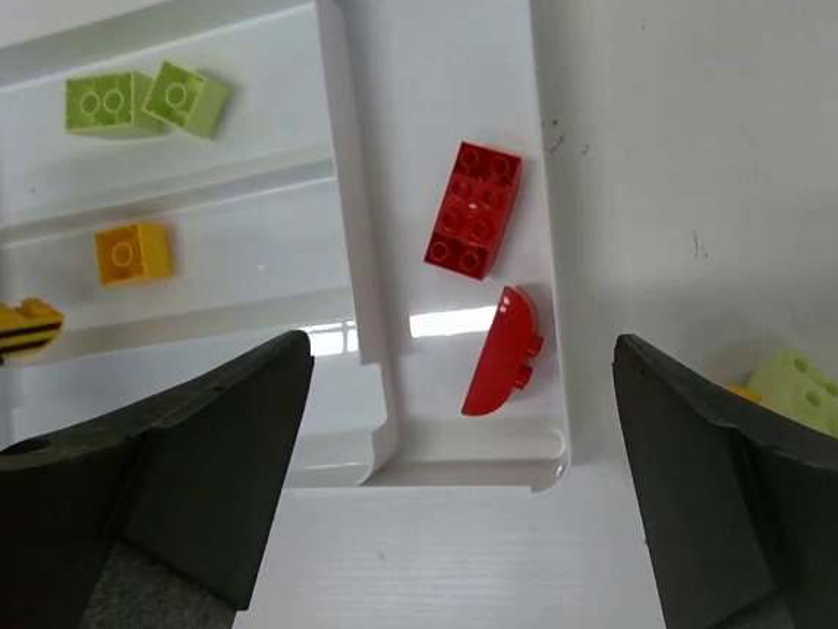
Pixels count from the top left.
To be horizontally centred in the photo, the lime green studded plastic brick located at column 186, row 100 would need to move right.
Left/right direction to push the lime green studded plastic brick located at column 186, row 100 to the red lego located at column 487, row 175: right.
